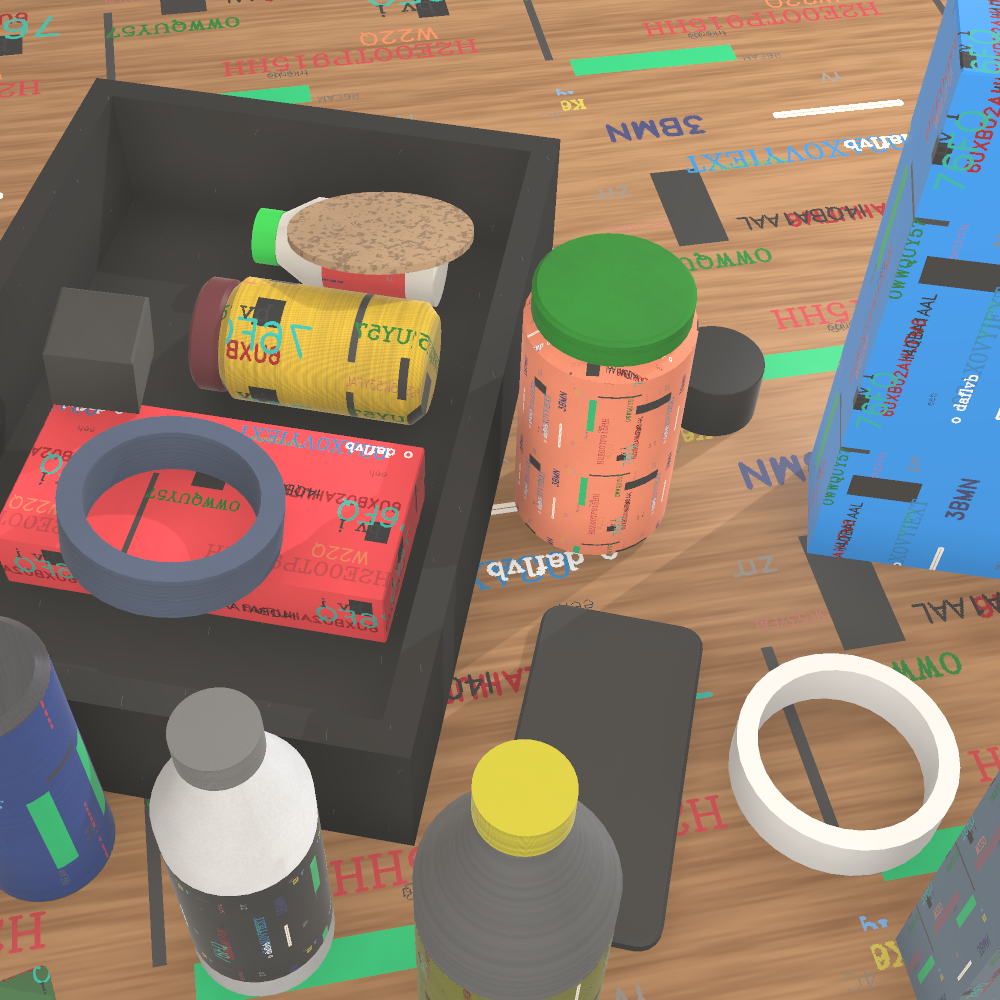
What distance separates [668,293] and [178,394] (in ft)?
0.925

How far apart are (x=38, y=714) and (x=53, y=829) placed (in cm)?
6.9

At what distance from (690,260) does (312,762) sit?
405 mm

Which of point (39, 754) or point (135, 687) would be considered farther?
point (135, 687)

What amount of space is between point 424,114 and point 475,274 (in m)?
0.153

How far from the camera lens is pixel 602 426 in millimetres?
620

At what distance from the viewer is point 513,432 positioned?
0.747 meters

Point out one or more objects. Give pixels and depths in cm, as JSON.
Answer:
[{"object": "cylinder", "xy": [722, 382], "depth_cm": 72.9}, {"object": "bottle", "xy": [243, 845], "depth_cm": 47.2}]

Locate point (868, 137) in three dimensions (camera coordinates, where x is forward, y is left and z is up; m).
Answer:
(0.909, -0.231, 0.227)

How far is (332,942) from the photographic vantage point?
57.6 centimetres

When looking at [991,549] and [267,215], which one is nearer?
[991,549]

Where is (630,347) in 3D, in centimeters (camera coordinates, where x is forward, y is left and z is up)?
(58.7, -5.3, 6.2)

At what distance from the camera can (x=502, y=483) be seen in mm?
726

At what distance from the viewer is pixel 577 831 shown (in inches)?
16.81

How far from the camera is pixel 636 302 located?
1.972 feet

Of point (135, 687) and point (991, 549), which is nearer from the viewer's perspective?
point (135, 687)

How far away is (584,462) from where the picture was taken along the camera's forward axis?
0.640 metres

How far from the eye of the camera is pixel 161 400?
75.1cm
